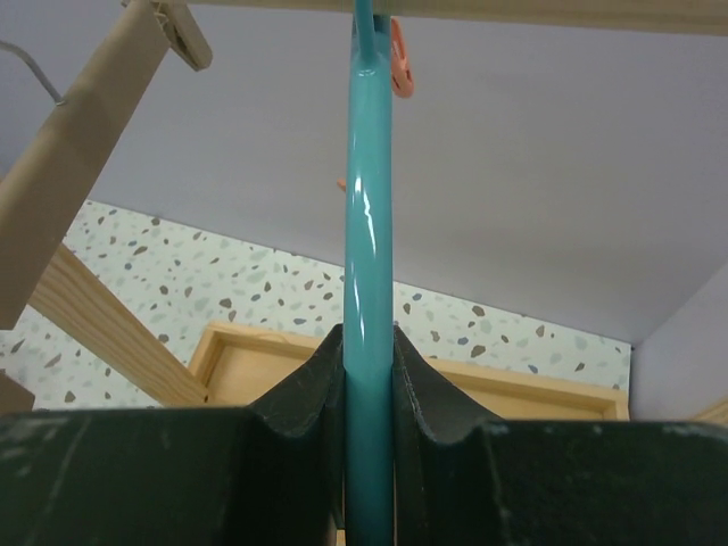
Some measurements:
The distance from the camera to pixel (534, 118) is 41.9 cm.
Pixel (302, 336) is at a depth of 62.5 cm.
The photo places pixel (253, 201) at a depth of 69.0 cm.
